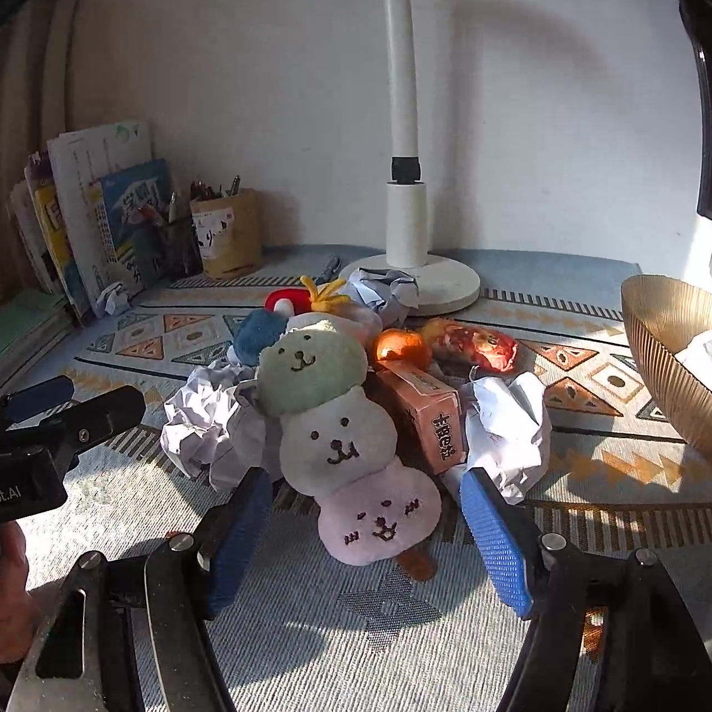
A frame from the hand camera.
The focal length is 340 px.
farther one between the plush seen at (342, 440) and the bowl - the bowl
length estimate for the plush seen at (342, 440) - 5 centimetres
the plush seen at (342, 440) breadth - 3 centimetres
